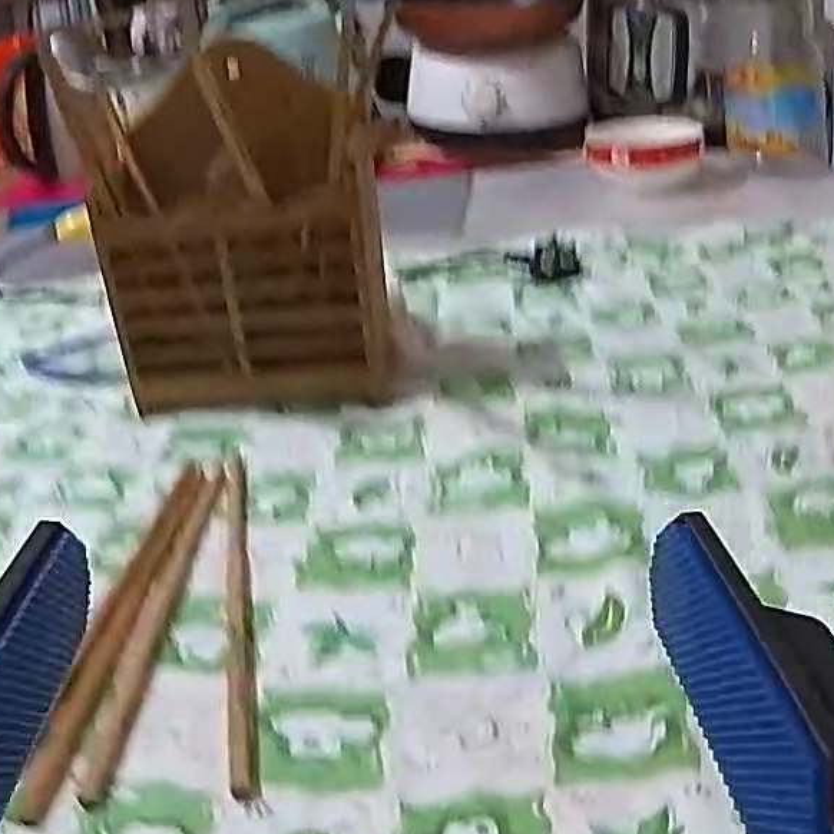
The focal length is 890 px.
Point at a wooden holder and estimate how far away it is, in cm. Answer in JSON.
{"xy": [250, 300], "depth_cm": 45.9}
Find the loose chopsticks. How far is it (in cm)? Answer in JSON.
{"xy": [148, 628], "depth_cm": 30.6}
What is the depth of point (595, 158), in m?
0.83
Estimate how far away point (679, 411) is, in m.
0.41
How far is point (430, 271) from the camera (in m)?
0.65
